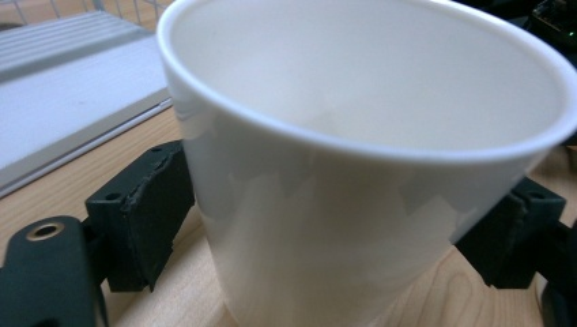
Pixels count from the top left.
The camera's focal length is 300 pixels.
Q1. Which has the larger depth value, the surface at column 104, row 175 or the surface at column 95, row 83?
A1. surface at column 95, row 83

